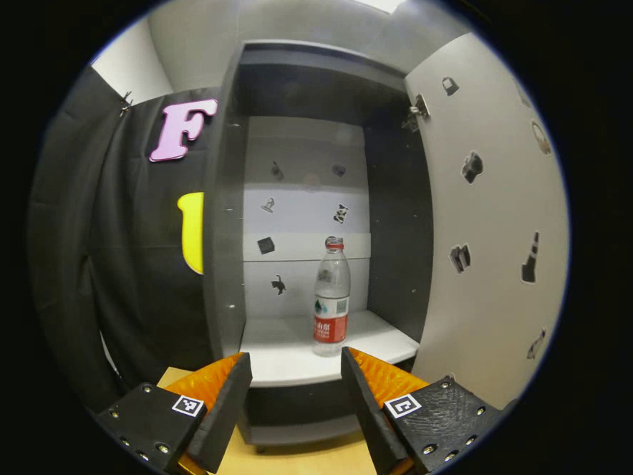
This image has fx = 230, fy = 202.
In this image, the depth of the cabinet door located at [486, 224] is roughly 250 millimeters.
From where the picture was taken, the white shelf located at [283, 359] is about 332 millimeters away.
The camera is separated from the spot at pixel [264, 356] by 338 millimeters.
